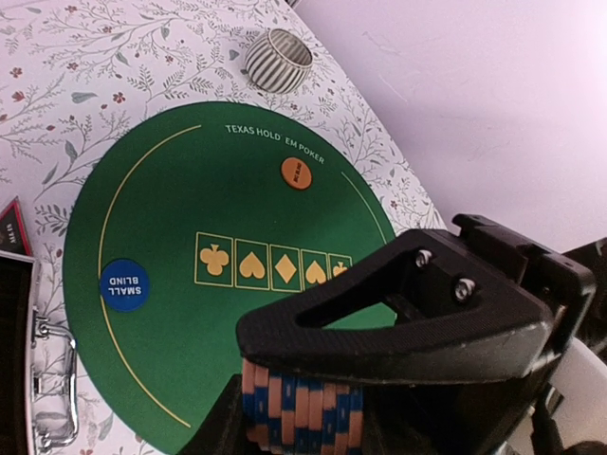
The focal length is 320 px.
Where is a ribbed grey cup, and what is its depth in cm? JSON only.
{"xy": [279, 61], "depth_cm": 41.6}
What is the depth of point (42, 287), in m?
0.219
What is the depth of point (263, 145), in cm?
43.1
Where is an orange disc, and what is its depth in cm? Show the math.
Pixel: (296, 172)
Endpoints: (284, 161), (309, 186)
Span in pixels = √((309 - 284)² + (186 - 161)²) = 35 px
Real span ≈ 4.9 cm
Distance from the camera = focal length × real span / span in pixels = 320 × 4.9 / 35 = 44.8 cm
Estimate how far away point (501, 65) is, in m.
0.500
